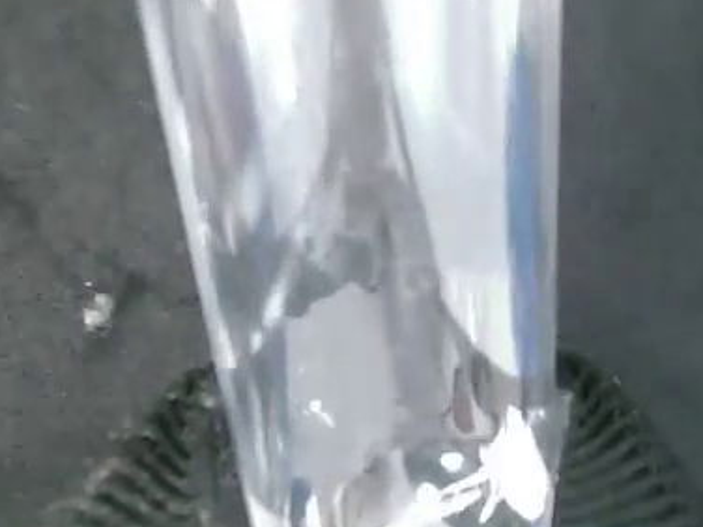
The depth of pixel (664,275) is 21.2 cm.
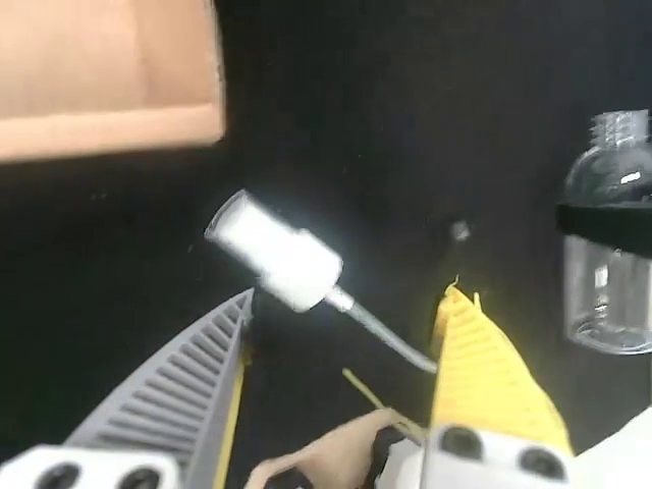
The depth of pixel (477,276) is 24.7 cm.
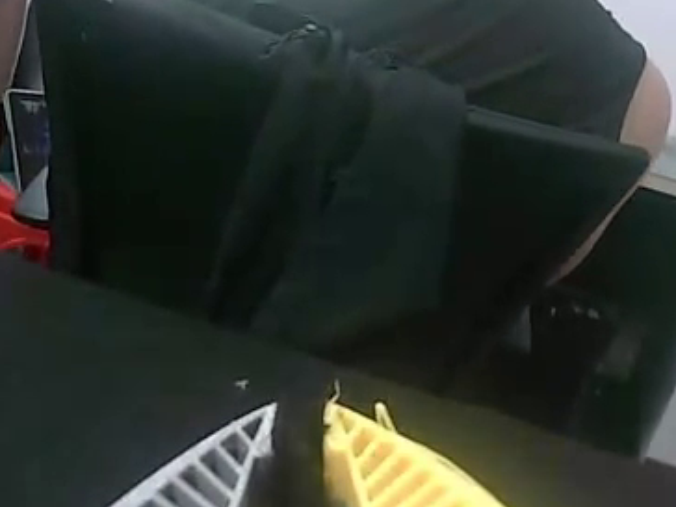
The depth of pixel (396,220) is 56.5 cm.
